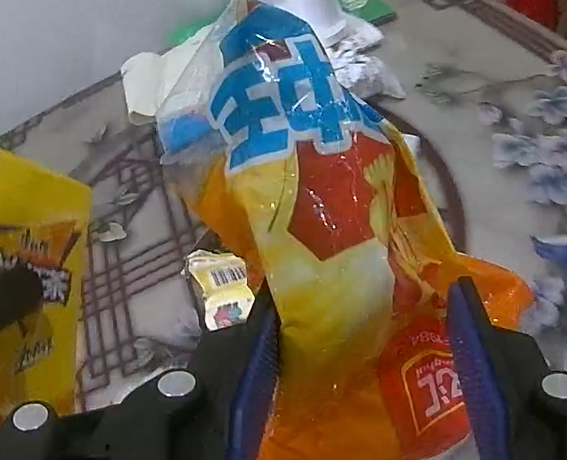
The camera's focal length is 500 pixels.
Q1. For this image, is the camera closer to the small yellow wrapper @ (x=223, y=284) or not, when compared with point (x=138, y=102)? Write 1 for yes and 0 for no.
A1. 1

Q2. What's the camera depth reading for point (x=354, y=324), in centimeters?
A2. 10.6 centimeters.

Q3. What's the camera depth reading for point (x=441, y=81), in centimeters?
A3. 50.8 centimeters.

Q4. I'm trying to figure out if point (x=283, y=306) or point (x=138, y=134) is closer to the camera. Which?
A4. Point (x=283, y=306).

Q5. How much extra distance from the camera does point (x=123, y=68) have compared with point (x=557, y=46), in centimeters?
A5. 14.6 centimeters.

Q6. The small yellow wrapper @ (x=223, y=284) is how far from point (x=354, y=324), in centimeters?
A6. 27.6 centimeters.

